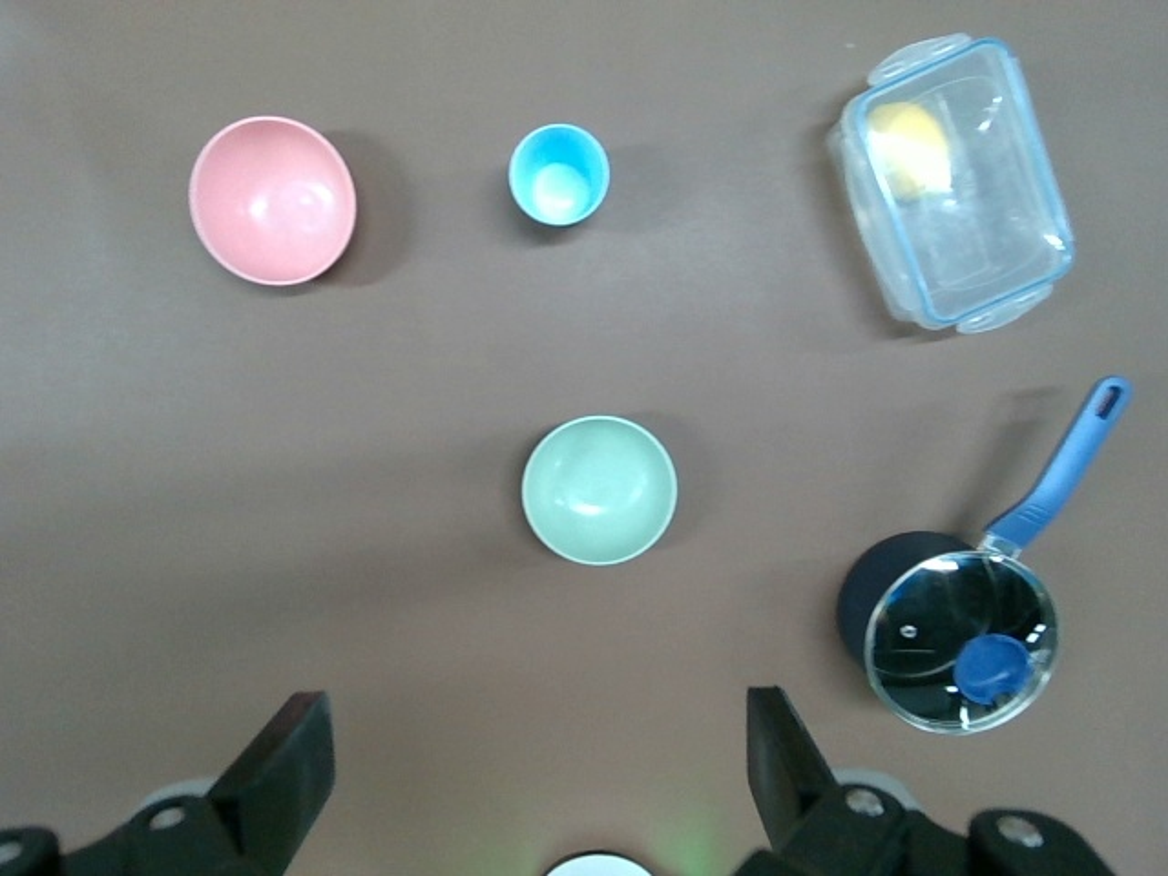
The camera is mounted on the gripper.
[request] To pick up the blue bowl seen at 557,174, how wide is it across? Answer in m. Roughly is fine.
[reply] Approximately 0.08 m.
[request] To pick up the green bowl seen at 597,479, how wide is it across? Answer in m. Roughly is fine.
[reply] Approximately 0.14 m.
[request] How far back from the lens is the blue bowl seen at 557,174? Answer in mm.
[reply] Approximately 623 mm.
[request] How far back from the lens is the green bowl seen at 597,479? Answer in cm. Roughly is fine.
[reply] Approximately 67 cm.
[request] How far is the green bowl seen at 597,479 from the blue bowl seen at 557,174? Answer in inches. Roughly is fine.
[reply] Approximately 11 in.
